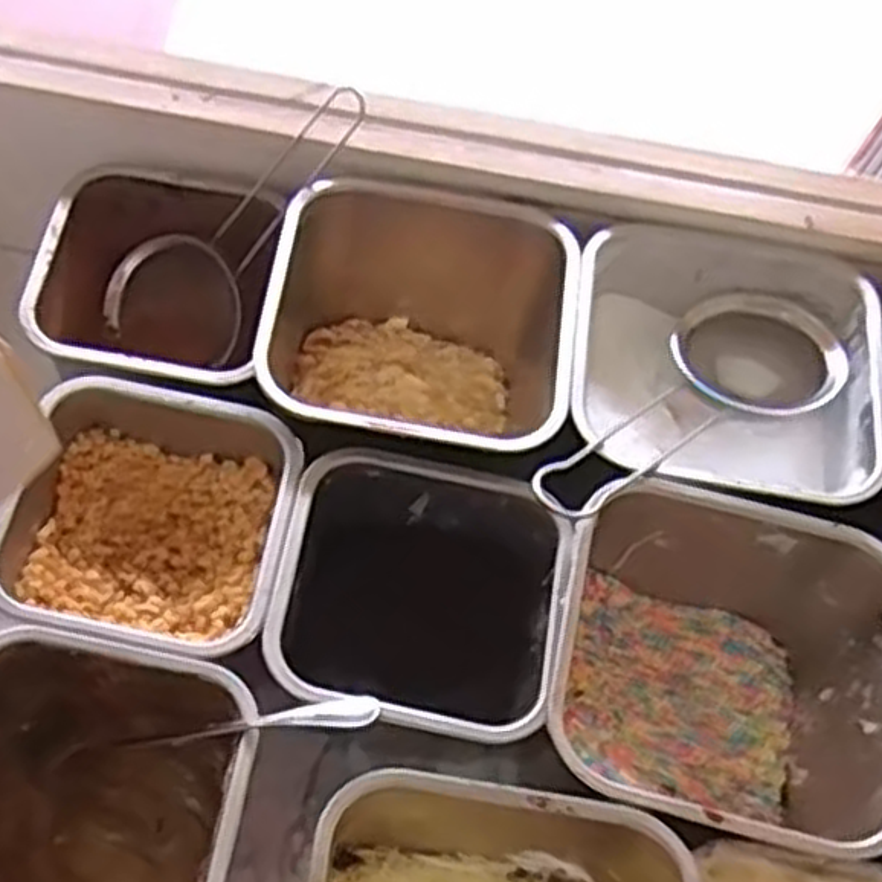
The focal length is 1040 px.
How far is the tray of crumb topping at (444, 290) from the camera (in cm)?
51.0
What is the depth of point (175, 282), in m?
0.480
